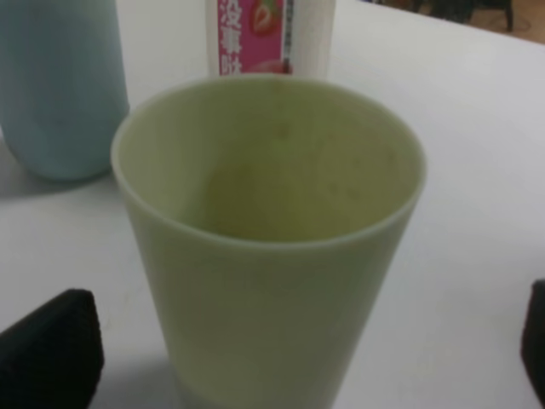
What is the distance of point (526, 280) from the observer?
281 mm

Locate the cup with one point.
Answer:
[268,256]

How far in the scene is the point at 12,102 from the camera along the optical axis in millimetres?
287

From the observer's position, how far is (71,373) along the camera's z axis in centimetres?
10.8

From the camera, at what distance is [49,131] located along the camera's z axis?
11.80 inches
